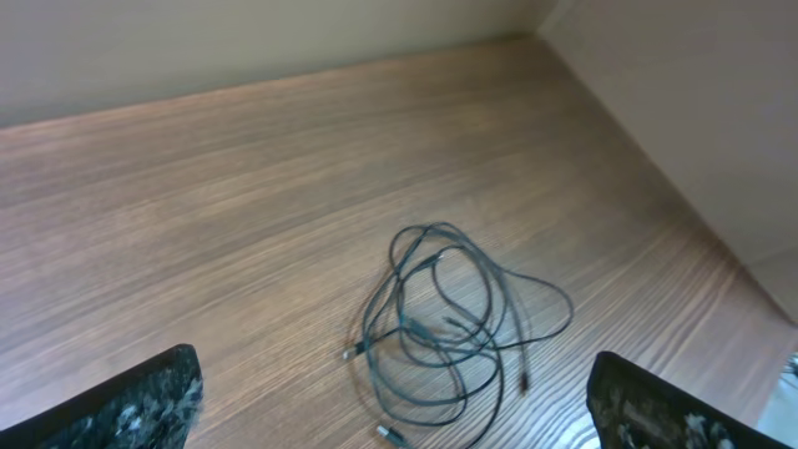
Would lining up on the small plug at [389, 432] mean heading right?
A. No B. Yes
A.
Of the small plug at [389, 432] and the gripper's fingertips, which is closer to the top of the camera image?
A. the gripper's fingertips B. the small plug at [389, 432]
A.
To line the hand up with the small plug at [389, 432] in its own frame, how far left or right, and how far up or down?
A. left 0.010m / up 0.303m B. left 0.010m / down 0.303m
B.
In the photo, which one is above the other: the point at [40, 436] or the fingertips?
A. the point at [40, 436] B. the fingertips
B.
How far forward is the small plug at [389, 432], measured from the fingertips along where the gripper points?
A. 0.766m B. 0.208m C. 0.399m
B.
